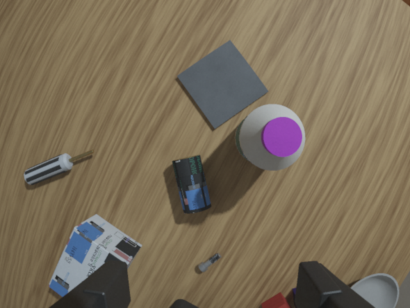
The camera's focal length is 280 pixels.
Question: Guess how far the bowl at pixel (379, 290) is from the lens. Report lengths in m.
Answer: Roughly 0.326m.

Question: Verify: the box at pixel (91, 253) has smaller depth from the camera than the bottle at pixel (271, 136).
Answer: No.

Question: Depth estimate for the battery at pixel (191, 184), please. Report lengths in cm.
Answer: Roughly 30.3cm.

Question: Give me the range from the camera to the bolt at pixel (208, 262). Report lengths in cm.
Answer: Roughly 33.0cm.

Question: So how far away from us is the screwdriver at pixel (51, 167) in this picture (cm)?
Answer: Roughly 32.3cm.

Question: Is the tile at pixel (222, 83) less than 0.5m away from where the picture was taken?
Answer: Yes.

